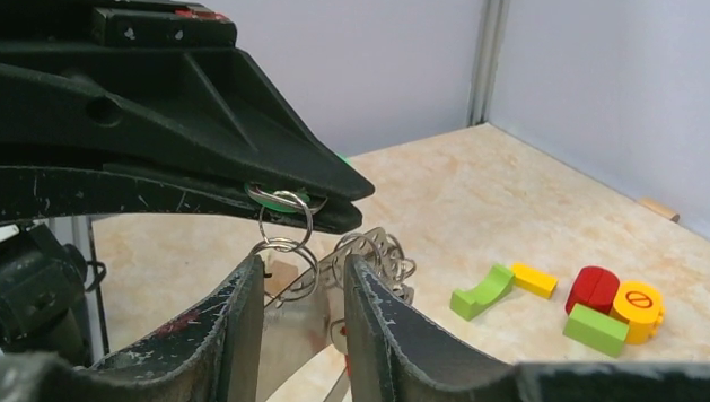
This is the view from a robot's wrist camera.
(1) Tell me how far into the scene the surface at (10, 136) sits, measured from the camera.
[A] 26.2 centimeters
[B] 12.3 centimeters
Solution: [B] 12.3 centimeters
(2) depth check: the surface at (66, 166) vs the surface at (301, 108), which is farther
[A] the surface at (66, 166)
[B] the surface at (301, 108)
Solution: [B] the surface at (301, 108)
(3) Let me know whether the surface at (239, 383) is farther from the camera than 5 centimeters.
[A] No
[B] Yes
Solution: [B] Yes
